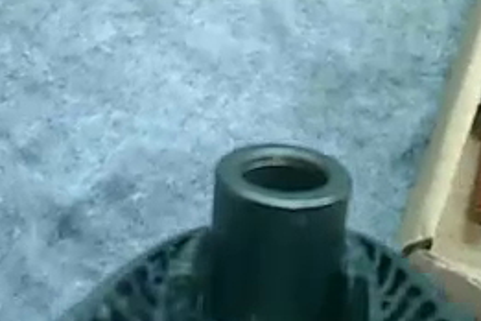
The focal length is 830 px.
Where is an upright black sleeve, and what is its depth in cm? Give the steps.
Position in the image: (281, 227)
Edges: (206, 278), (338, 289)
Size in the image = sqrt((338 - 206)^2 + (289 - 278)^2) = 132 px
Physical size ≈ 1.9 cm
Distance = focal length * physical size / size in the image = 830 * 1.9 / 132 = 11.9 cm
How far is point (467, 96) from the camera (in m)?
0.177
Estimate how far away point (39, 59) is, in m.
0.228
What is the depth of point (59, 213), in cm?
21.3
